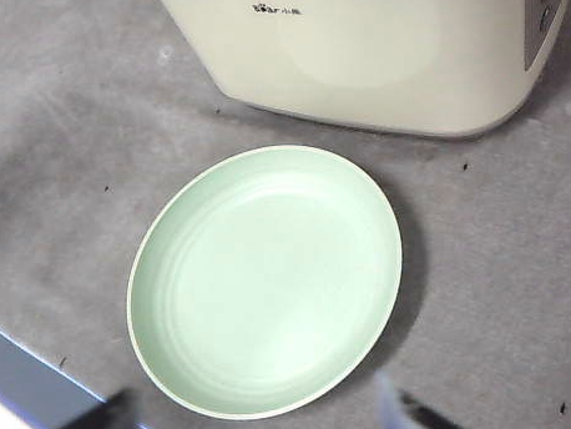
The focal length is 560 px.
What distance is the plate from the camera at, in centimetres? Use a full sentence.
Measured from the camera, the plate is 39.2 centimetres away.
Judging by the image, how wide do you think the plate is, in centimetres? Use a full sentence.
The plate is approximately 19.8 centimetres in width.
